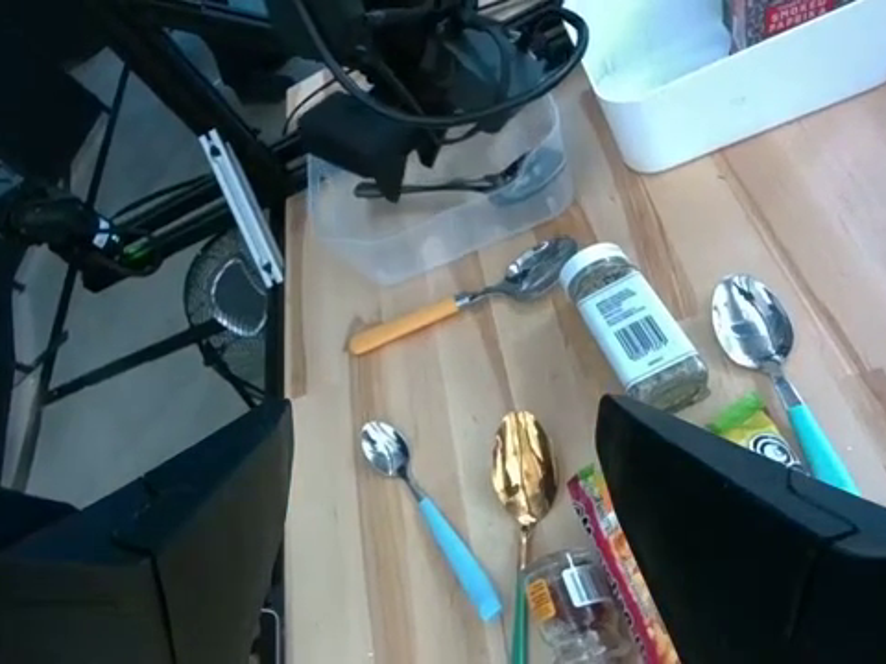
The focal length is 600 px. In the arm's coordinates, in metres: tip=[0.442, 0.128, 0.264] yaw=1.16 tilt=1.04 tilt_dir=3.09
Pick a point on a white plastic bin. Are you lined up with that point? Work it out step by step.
White plastic bin: pixel (676, 117)
Spot straight below the gripper: (692, 613)
Error right in the picture ≈ 0.067 m, after correcting for the viewing angle (in raw pixels, the point is left of the landing spot)
Error up in the picture ≈ 0.283 m
Picture right, in the arm's axes = (cos(yaw), sin(yaw)) = (cos(1.16), sin(1.16)) = (0.399, 0.917)
Picture up, in the arm's axes = (-sin(yaw), cos(yaw)) = (-0.917, 0.399)
Move = error right × picture right + error up × picture up = 0.067 × (0.399, 0.917) + 0.283 × (-0.917, 0.399) = (-0.233, 0.174) m
Goal = tip + move = (0.442, 0.128) + (-0.233, 0.174) = (0.209, 0.302) m
Distance to move = √((-0.233)² + 0.174²) = 0.291 m
Lined up (within 0.02 m)? 0.291 ≥ 0.02, so no
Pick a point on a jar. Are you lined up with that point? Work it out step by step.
Jar: pixel (648, 349)
Spot straight below the gripper: (692, 613)
Error right in the picture ≈ 0.014 m, after correcting for the viewing angle (in raw pixels, the point is left of the landing spot)
Error up in the picture ≈ 0.127 m
Picture right, in the arm's axes = (cos(yaw), sin(yaw)) = (cos(1.16), sin(1.16)) = (0.399, 0.917)
Picture up, in the arm's axes = (-sin(yaw), cos(yaw)) = (-0.917, 0.399)
Move = error right × picture right + error up × picture up = 0.014 × (0.399, 0.917) + 0.127 × (-0.917, 0.399) = (-0.111, 0.064) m
Goal = tip + move = (0.442, 0.128) + (-0.111, 0.064) = (0.331, 0.192) m
Distance to move = √((-0.111)² + 0.064²) = 0.128 m
Lined up (within 0.02 m)? 0.128 ≥ 0.02, so no
